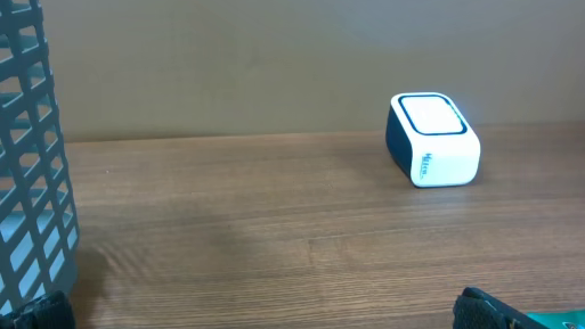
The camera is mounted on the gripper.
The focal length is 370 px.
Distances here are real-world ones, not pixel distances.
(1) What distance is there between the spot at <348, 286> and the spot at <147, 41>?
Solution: 448 millimeters.
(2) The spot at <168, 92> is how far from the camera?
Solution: 582 millimeters.
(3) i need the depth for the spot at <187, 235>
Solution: 385 millimeters.
